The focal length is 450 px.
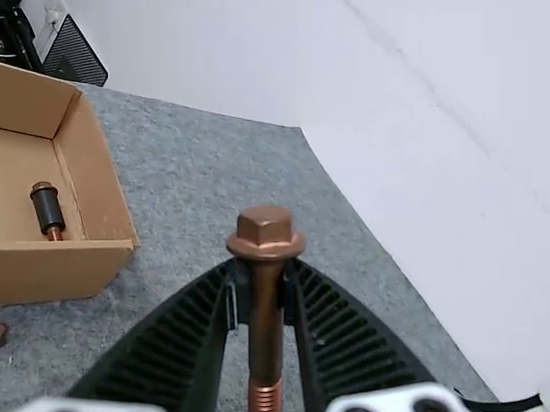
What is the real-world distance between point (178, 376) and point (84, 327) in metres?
0.30

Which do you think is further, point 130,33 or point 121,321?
point 130,33

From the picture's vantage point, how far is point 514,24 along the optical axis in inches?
21.04

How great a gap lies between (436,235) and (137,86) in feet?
2.40

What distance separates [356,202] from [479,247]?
18.7 centimetres

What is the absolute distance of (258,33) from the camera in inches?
30.62

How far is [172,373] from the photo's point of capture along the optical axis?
3.48 inches

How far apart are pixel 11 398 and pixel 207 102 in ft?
2.19

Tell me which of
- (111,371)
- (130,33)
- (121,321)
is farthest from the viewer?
(130,33)

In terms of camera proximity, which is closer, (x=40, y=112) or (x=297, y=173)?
(x=40, y=112)

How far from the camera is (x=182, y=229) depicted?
51.4cm

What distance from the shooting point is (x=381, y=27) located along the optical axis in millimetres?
645

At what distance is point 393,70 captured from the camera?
2.104ft

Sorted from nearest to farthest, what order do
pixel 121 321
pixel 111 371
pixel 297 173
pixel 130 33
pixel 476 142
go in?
pixel 111 371
pixel 121 321
pixel 476 142
pixel 297 173
pixel 130 33

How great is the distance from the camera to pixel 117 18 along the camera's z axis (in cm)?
103.7

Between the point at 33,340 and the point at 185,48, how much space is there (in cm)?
70.5

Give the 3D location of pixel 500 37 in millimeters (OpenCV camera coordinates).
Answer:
(275, -206, 548)

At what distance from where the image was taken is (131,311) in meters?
0.39

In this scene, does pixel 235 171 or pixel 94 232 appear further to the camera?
pixel 235 171

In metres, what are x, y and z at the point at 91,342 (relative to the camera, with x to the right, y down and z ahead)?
(-0.137, 0.102, 0.345)

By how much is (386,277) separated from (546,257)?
20.5 centimetres

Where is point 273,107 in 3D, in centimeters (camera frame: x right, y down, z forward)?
(-0.3, -17.1, 78.0)

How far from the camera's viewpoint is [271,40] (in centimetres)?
76.3
